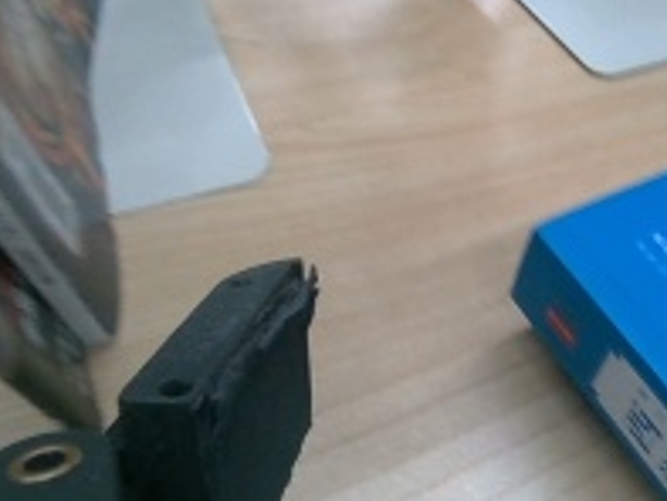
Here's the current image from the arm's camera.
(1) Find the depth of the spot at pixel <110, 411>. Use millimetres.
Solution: 190 millimetres
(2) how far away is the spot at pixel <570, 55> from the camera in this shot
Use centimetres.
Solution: 28.7 centimetres
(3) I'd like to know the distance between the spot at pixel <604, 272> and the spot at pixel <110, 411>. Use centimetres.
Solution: 12.4 centimetres
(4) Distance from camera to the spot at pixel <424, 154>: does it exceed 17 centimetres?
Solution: yes
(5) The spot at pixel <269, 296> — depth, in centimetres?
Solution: 9.0 centimetres
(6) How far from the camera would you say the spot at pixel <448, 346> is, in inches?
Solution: 7.9 inches
